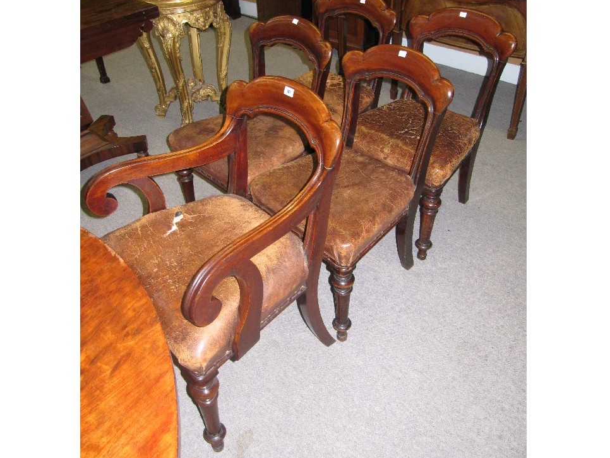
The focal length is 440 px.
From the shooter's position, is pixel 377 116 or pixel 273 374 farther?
pixel 377 116

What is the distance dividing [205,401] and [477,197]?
5.55ft

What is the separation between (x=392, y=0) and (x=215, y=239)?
2.26 meters

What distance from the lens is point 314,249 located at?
3.97 feet

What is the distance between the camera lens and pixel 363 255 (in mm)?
1425

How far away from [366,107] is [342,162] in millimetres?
606

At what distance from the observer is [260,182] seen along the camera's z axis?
154 cm

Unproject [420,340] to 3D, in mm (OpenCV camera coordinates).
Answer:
(416, 403, 1592)

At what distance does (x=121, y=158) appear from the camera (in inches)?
105

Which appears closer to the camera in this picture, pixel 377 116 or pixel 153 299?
pixel 153 299

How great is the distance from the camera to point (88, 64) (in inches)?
146

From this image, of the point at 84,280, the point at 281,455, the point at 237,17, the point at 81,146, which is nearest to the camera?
the point at 84,280

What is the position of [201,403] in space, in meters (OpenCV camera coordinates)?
(-0.26, 0.44, 1.10)

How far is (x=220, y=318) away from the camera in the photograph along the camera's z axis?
1032mm

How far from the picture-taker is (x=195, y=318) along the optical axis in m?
0.84

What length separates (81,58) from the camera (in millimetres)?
2085

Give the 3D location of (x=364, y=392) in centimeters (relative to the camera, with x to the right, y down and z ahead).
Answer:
(20, 53, 144)

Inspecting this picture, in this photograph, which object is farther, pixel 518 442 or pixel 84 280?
pixel 518 442

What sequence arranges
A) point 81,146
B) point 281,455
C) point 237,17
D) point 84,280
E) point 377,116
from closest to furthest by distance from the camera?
point 84,280 → point 281,455 → point 377,116 → point 81,146 → point 237,17

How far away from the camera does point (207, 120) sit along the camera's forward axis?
72.8 inches

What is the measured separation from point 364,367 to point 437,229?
83cm

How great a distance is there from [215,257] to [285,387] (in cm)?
78

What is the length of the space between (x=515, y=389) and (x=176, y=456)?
125 centimetres
